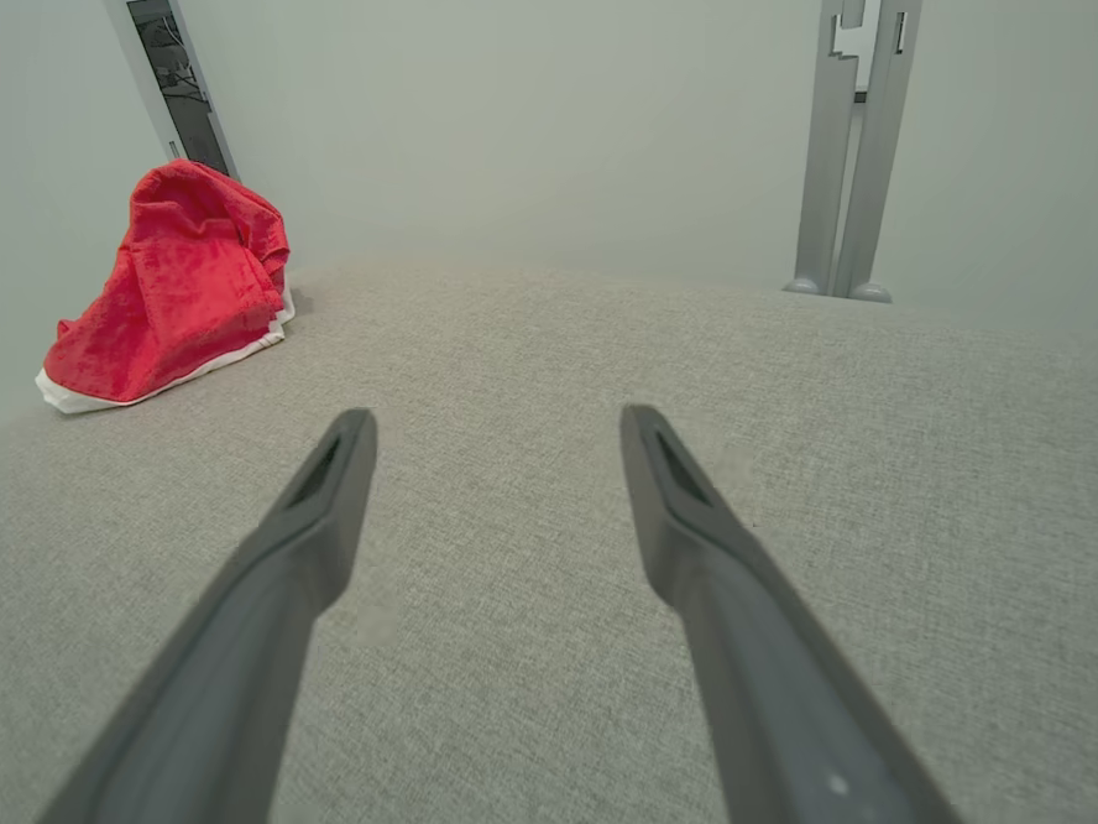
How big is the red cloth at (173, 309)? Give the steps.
Physical size ≈ 18.2 cm
Edge pixels: (121, 402), (243, 187)
Size in the image = √((243 - 121)² + (402 - 187)²) = 247 px
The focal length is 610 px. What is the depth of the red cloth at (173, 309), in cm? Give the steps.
Distance from the camera = focal length × physical size / size in the image = 610 × 18.2 / 247 = 44.9 cm
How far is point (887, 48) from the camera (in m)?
0.547
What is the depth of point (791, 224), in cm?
66.9
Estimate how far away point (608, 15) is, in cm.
66.2
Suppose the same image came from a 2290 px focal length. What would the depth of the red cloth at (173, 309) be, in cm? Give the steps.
Distance from the camera = focal length × physical size / size in the image = 2290 × 18.2 / 247 = 168.7 cm
